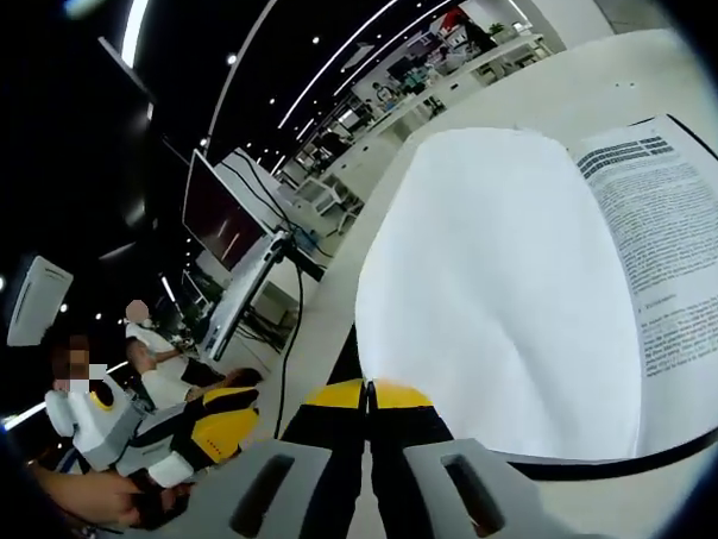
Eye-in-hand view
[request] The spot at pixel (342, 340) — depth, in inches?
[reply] 12.3
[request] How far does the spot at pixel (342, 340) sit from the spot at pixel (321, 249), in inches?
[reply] 130.9
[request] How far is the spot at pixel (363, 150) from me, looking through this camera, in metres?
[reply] 2.405
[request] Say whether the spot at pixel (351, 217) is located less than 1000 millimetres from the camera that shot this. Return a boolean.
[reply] false
